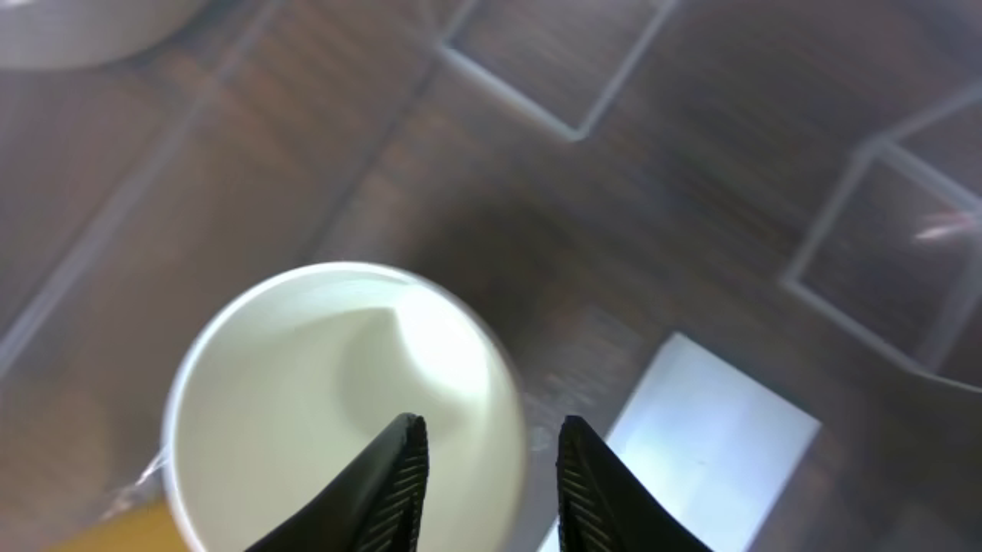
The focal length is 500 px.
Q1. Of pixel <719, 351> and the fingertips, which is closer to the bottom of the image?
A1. The fingertips

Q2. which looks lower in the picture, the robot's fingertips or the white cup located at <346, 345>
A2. The robot's fingertips

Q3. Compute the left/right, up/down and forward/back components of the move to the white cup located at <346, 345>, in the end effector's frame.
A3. Left 5.1 centimeters, down 2.6 centimeters, forward 7.9 centimeters

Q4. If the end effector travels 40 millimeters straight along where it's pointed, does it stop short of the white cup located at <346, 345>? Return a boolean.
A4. True

